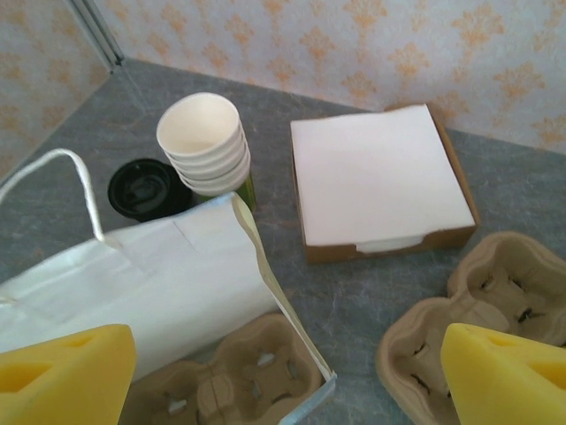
If the gripper's lateral error is its position minus the brown pulp cup carrier located at <508, 285>'s, with leftward positive in the camera view, is that error negative or positive?
positive
On which side of the brown pulp cup carrier located at <508, 285>, left or right as the camera sees it, should a brace go so it doesn't tip when the gripper pulls it sideways?
left
If air were blown at the bag located at <178, 278> from the outside inward toward the photo's middle, which way would the bag located at <178, 278> be pushed, right or left?
right
Which is safer from a crop that removes the top part of the photo, the black lid located at <146, 189> or the brown pulp cup carrier located at <508, 285>?
the brown pulp cup carrier
